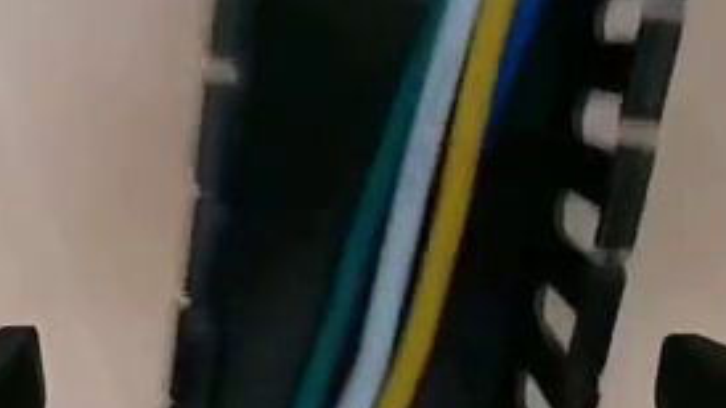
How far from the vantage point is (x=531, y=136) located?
13.9cm

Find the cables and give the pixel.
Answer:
(449, 234)

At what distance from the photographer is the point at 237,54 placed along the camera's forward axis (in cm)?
13.7

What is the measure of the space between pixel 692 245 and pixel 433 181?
4.7 centimetres

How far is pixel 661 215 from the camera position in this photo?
14.7 cm

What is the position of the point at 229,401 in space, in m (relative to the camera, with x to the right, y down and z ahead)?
(-0.023, 0.034, 0.146)

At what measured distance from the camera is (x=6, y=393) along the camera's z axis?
85 mm

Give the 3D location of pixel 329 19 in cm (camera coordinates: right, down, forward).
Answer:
(-0.6, -2.9, 13.6)

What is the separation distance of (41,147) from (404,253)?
0.208 feet

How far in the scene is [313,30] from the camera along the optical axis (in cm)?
13.6

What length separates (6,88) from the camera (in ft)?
0.457

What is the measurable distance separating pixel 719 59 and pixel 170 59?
8.8cm

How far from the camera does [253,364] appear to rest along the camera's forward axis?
0.145 m

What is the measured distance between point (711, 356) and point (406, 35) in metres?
0.066

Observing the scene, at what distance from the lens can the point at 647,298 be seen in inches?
5.87
